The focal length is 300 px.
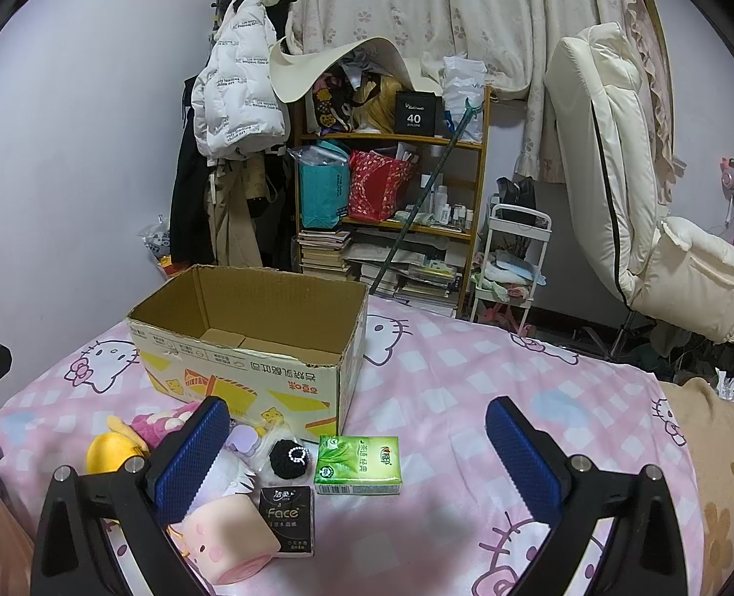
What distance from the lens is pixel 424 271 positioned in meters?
1.14

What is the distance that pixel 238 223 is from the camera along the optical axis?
1126 mm

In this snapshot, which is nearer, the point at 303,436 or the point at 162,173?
the point at 303,436

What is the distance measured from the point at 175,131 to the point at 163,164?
16.6 centimetres

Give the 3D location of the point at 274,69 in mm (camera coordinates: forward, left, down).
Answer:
(792, 308, -791)

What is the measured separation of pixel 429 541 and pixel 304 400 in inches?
6.59

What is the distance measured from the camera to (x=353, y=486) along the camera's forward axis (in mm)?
221

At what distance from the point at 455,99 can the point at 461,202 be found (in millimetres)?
438

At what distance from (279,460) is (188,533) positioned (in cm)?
10.7

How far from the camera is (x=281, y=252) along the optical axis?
1.28 m

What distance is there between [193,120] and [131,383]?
1047mm

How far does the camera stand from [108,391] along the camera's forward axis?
288 mm

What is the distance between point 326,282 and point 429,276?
0.84 m

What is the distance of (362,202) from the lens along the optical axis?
107.6 cm

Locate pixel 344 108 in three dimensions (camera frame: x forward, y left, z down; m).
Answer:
(0.970, 0.076, -0.704)

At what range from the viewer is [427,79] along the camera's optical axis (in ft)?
3.24

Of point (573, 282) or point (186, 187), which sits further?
point (573, 282)

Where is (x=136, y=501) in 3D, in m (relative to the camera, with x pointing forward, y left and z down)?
(0.043, 0.053, 0.047)

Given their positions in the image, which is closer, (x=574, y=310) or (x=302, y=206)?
(x=302, y=206)

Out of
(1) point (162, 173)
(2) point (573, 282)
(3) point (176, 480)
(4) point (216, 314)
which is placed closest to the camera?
(3) point (176, 480)

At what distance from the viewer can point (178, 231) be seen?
3.317 feet

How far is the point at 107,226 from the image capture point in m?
0.86

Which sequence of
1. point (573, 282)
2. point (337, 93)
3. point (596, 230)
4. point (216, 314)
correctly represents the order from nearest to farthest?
point (216, 314) → point (596, 230) → point (337, 93) → point (573, 282)
